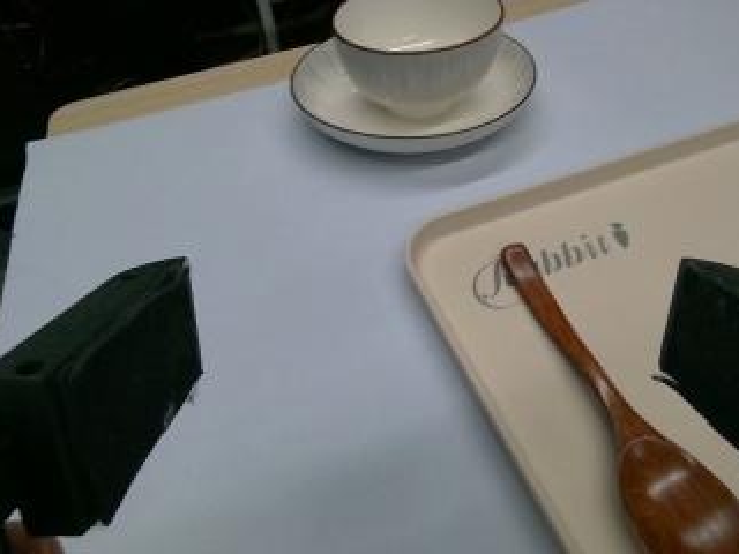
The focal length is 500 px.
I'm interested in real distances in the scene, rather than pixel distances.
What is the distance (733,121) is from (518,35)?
205 millimetres

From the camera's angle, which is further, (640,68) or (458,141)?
(640,68)

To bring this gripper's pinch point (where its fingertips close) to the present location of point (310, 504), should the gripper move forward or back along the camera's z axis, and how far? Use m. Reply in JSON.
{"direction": "forward", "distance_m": 0.093}

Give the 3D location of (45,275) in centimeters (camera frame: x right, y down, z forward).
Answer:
(-19.3, -0.1, 30.6)

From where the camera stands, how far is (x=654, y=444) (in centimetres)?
19.1

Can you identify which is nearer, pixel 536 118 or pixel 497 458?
pixel 497 458

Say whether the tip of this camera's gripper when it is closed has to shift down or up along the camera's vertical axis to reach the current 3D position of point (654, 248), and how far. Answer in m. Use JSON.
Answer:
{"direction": "up", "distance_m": 0.023}

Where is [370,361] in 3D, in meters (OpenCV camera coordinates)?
(0.001, 0.041, 0.246)

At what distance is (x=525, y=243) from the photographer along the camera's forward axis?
0.930ft

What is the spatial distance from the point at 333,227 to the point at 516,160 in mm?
133

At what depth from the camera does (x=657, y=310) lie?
247 millimetres

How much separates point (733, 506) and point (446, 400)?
0.371 feet

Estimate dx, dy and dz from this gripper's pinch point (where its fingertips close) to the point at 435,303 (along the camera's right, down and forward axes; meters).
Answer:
(0.019, 0.008, 0.150)

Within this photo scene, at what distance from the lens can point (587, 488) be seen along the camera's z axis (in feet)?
0.643

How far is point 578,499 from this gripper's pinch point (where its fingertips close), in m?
0.134

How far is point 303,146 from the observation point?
0.371m

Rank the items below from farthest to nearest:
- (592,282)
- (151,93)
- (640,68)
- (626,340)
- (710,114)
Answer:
(151,93) → (640,68) → (710,114) → (592,282) → (626,340)

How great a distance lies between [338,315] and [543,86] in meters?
0.262

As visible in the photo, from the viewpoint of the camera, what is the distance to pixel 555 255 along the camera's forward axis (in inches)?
10.85

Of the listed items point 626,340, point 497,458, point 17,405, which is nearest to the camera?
point 17,405

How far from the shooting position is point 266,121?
15.66 inches

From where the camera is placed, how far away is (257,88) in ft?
1.428

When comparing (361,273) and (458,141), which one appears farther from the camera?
(458,141)

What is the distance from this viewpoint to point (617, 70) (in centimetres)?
39.8

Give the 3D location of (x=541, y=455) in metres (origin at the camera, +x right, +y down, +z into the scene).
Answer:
(0.072, 0.075, 0.206)

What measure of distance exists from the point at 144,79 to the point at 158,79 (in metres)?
0.058

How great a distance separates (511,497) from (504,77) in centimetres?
30.3
